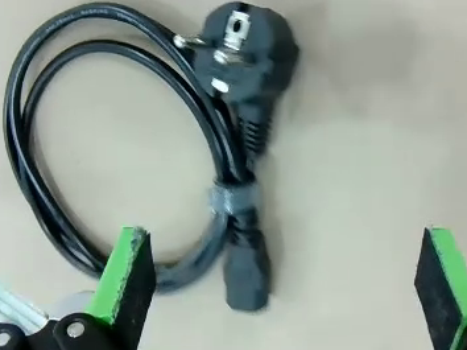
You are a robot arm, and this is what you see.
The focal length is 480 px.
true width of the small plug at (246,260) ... 21 mm.
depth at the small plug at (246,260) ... 215 mm.
